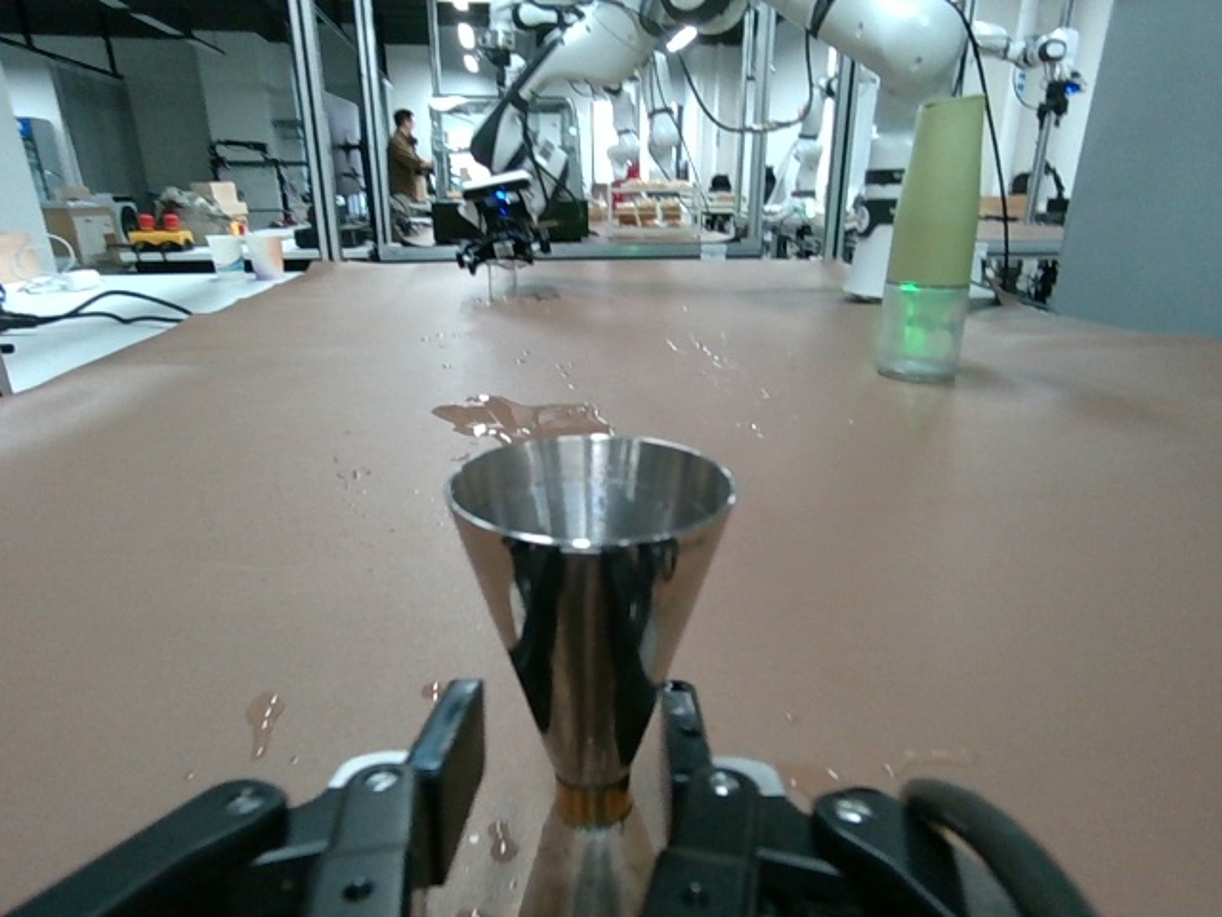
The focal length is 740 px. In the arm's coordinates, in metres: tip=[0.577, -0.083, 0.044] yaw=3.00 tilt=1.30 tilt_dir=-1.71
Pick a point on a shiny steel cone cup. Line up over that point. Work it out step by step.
Shiny steel cone cup: pixel (589, 600)
Going straight down, the gripper lands at: (570, 746)
Error right in the image ≈ 0.008 m
Error up in the image ≈ -0.027 m, ignoring height (the point only appears above the landing spot because of the viewpoint)
Image right, in the arm's axes = (cos(yaw), sin(yaw)) = (cos(3.00), sin(3.00)) = (-0.990, 0.141)
Image up, in the arm's axes = (-sin(yaw), cos(yaw)) = (-0.141, -0.990)
Move = error right × image right + error up × image up = 0.008 × (-0.990, 0.141) + (-0.027) × (-0.141, -0.990) = (-0.004, 0.028) m
Target = tip + move = (0.577, -0.083) + (-0.004, 0.028) = (0.573, -0.055) m
Distance to move = √((-0.004)² + 0.028²) = 0.028 m
Lined up before the move (within 0.02 m)? 0.028 ≥ 0.02, so no
